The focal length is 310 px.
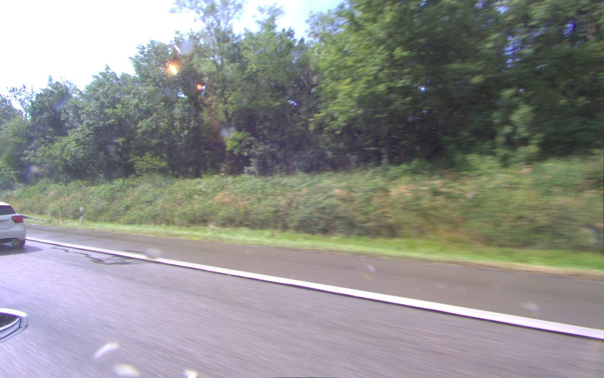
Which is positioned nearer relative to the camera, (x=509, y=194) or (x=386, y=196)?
(x=509, y=194)

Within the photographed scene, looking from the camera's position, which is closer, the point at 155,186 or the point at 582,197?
the point at 582,197

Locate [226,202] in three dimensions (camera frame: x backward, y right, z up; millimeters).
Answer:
(-16005, -3926, -372)

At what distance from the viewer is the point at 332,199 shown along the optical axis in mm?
12636

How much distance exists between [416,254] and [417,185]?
443 centimetres

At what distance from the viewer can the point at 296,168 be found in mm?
19173

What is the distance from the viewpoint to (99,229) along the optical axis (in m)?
15.3

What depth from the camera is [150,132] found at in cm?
2770

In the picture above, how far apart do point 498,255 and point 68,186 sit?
34.2 m

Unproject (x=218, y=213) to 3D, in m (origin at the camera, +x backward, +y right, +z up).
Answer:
(-15.45, -4.20, -0.90)

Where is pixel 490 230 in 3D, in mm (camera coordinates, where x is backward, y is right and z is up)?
(-9278, 5657, -1037)

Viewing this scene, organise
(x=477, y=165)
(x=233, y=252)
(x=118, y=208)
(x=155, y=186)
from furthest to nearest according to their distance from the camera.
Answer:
(x=155, y=186)
(x=118, y=208)
(x=477, y=165)
(x=233, y=252)

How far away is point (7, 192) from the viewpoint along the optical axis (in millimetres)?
36750

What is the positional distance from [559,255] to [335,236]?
6.48m

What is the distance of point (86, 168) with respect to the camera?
33.8m

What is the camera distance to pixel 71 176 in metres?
36.1

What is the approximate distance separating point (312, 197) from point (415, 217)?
14.3ft

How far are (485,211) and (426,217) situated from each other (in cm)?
175

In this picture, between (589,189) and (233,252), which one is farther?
(589,189)

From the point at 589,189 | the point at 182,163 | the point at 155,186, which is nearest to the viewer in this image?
the point at 589,189

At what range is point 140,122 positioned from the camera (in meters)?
28.7

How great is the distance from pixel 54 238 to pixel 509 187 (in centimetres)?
1657

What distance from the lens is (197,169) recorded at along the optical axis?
85.8 feet
